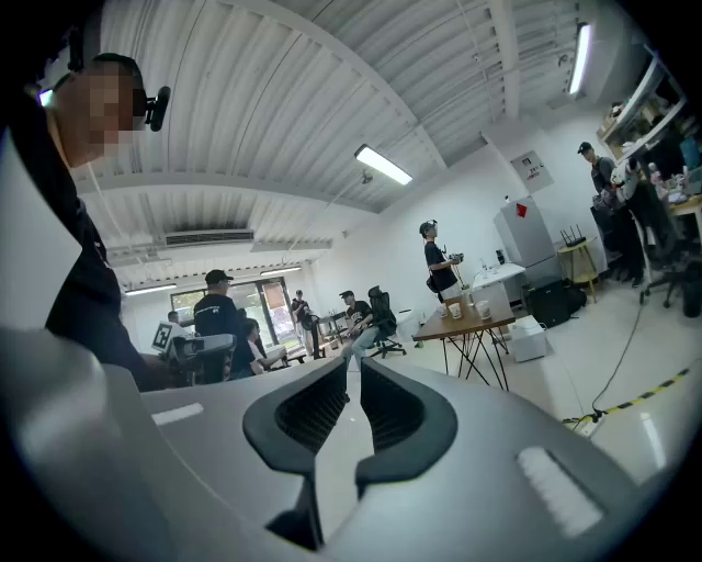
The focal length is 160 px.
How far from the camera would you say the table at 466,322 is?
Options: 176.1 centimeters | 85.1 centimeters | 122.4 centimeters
85.1 centimeters

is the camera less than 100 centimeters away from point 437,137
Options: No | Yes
No

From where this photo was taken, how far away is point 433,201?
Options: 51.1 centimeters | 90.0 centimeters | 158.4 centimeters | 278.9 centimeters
278.9 centimeters

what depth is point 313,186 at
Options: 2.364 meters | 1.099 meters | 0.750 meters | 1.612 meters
2.364 meters

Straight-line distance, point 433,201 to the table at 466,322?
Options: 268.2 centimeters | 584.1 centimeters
268.2 centimeters

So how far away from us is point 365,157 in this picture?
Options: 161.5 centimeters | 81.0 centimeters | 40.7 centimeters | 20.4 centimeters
161.5 centimeters

